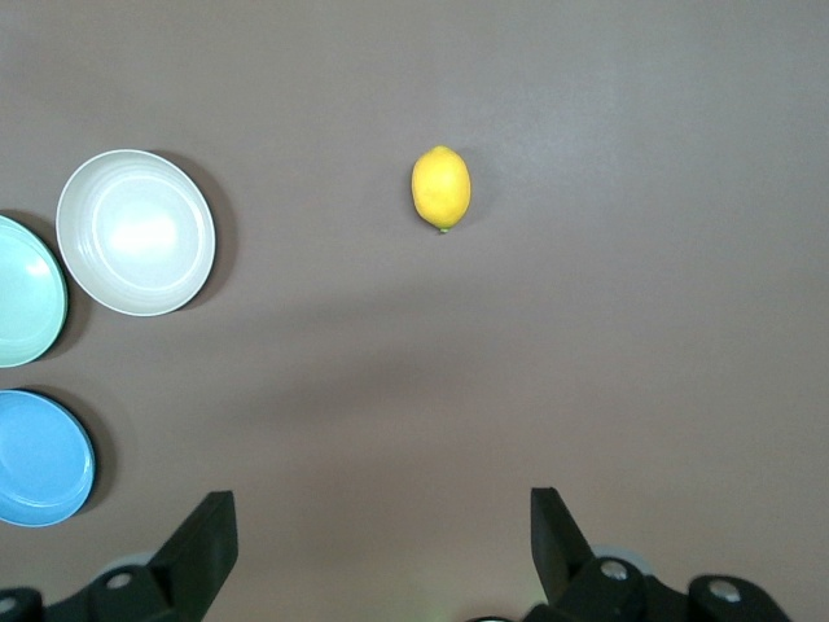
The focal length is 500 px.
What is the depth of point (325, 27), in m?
0.56
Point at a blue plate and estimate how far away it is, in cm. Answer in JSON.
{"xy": [47, 456], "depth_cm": 67.5}
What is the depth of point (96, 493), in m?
0.69
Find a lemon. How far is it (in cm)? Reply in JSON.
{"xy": [442, 187], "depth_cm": 52.3}
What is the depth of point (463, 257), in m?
0.59
